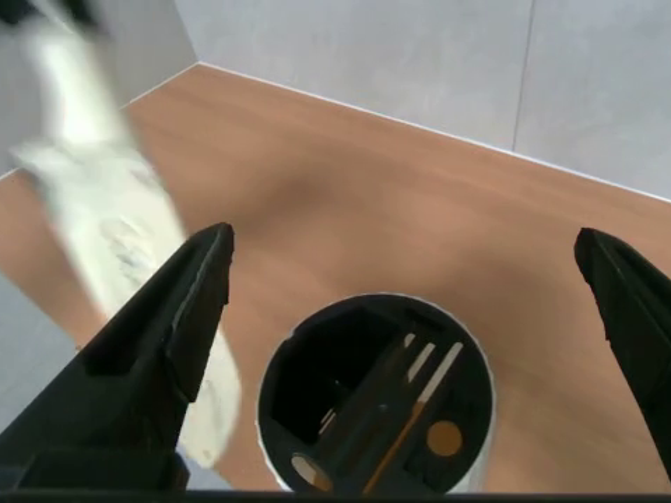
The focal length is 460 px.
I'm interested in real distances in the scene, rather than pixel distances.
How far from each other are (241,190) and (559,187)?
505 mm

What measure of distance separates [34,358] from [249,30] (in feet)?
2.826

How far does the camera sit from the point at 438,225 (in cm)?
64.1

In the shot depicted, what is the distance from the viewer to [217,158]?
2.830 ft

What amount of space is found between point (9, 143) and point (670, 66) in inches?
42.28

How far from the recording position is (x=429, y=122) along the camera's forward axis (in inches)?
31.15

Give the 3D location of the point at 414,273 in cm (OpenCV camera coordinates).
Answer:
(10.4, 2.8, 58.8)

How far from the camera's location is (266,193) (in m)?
0.761

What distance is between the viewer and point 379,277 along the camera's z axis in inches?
23.41

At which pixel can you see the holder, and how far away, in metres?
[376, 405], 0.270 metres

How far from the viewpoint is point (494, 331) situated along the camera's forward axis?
507 mm

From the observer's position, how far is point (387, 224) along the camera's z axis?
661 millimetres

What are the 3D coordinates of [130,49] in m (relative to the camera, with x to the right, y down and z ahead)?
(-0.427, -0.425, 0.990)

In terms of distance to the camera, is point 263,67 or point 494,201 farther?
point 263,67

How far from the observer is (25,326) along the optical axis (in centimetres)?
103.5

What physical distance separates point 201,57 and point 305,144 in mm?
475

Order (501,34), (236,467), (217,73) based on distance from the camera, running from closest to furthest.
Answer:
1. (236,467)
2. (501,34)
3. (217,73)

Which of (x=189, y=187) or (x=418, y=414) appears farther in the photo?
(x=189, y=187)

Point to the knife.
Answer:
(118, 238)
